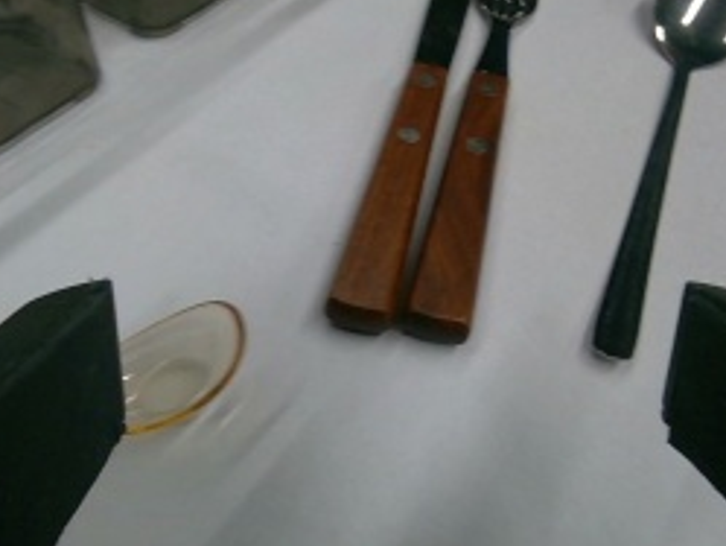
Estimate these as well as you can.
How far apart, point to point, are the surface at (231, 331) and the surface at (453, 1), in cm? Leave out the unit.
15.7
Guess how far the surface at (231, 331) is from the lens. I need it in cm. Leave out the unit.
14.7
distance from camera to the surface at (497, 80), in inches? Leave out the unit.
7.9
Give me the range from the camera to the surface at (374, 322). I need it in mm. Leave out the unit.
146
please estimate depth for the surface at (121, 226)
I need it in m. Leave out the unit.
0.164
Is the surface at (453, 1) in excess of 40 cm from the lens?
No.
